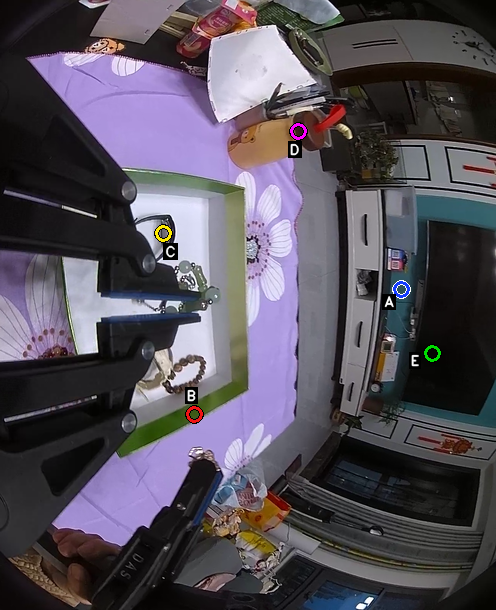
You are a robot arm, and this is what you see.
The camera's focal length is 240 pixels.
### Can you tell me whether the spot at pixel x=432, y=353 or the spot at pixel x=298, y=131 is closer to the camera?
the spot at pixel x=298, y=131

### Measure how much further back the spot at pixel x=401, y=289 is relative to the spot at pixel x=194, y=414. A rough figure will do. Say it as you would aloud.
fifty-eight inches

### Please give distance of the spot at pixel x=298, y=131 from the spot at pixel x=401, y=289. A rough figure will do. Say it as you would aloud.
seventy-six inches

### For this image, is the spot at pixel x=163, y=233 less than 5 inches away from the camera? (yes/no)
no

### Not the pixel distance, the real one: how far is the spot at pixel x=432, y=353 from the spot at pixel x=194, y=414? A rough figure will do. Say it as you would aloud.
eighty-three inches

